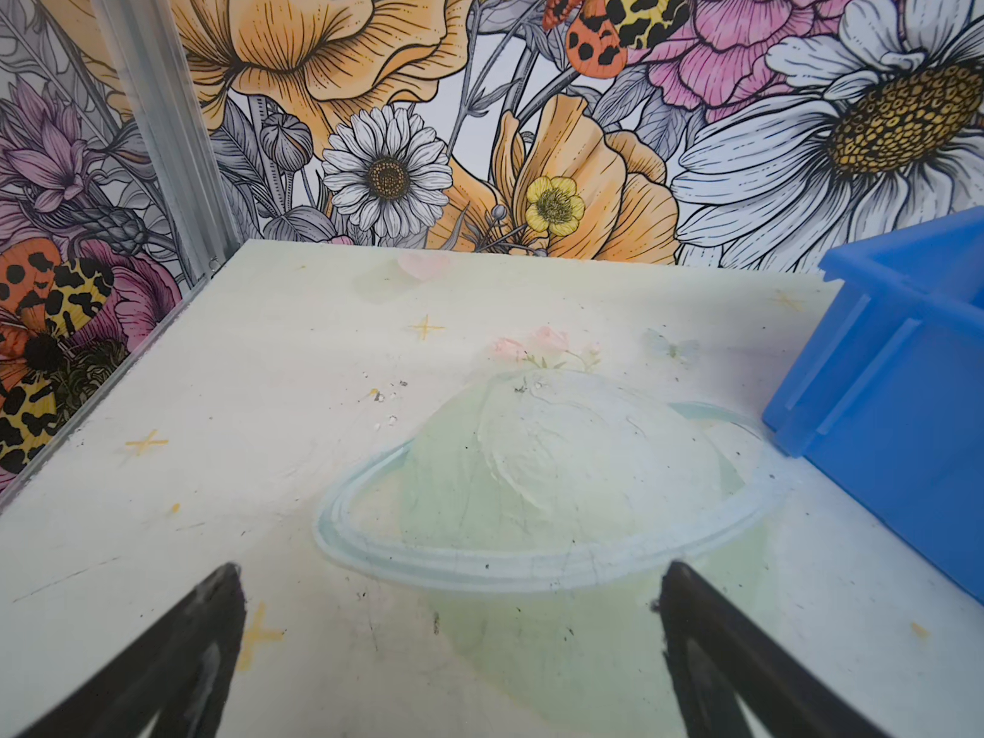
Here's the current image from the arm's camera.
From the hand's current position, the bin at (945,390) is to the right.
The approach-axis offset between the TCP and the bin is 9.6 cm.
